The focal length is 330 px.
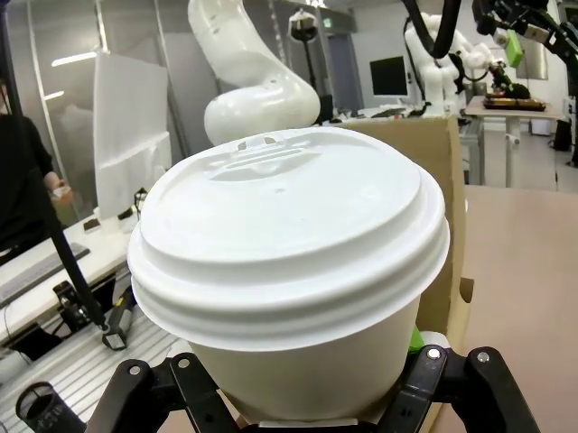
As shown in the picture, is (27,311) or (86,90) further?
(86,90)

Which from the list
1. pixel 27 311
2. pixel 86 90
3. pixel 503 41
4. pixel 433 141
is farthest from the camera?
pixel 86 90

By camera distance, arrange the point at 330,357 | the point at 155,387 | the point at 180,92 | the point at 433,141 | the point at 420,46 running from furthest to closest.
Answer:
the point at 180,92 > the point at 420,46 > the point at 433,141 > the point at 155,387 > the point at 330,357

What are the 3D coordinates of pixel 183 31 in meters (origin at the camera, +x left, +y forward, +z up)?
(1.180, 3.124, 2.176)

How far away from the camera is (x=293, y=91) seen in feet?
1.854

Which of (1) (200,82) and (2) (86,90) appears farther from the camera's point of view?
(1) (200,82)

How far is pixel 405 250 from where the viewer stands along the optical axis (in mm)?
63

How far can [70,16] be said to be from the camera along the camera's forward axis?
2.084m

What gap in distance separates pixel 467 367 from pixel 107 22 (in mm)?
3572

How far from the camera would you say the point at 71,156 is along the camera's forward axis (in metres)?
2.390

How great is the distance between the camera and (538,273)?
324 millimetres

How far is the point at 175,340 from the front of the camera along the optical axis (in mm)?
582

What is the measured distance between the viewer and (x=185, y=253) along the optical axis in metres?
0.064

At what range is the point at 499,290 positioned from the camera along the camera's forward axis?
322 millimetres

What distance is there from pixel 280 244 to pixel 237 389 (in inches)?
1.87

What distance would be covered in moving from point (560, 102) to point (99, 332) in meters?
6.445

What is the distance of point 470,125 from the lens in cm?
185.8

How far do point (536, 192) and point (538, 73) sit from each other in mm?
5767

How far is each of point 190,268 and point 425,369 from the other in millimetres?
76

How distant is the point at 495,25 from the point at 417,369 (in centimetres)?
33.5

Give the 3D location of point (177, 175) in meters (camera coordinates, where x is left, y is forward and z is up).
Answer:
(0.033, 0.093, 0.015)

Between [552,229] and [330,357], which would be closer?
[330,357]

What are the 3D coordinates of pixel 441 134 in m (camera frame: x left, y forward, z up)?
(-0.061, 0.120, 0.036)
